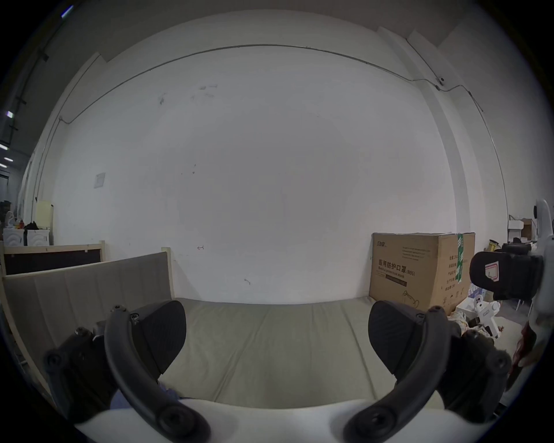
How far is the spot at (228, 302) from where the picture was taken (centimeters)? 104.3 cm
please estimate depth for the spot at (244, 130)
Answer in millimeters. 1105 mm
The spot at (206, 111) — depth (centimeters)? 110.7 cm
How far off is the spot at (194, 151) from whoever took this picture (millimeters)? 1089 mm
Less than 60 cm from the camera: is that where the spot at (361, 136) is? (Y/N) N
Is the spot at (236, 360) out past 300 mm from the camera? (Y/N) Y
